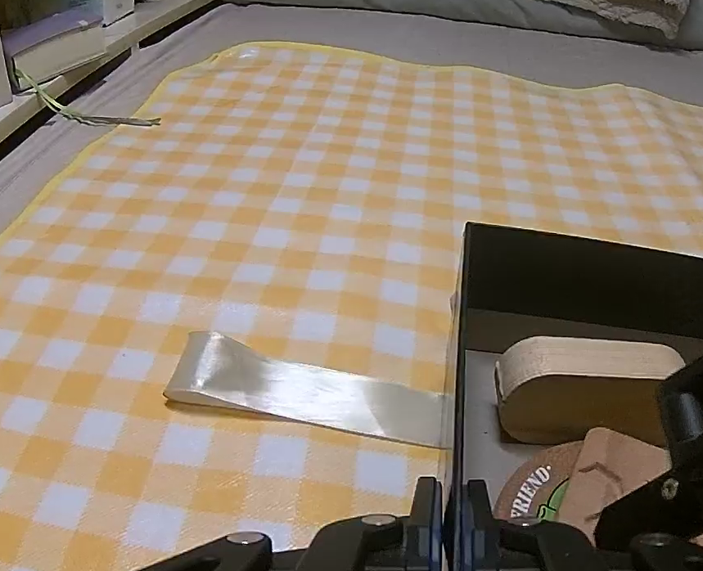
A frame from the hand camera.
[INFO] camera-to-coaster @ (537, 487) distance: 0.19 meters.
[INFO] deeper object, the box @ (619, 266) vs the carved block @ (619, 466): The box.
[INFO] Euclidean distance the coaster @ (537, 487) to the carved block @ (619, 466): 0.03 meters.
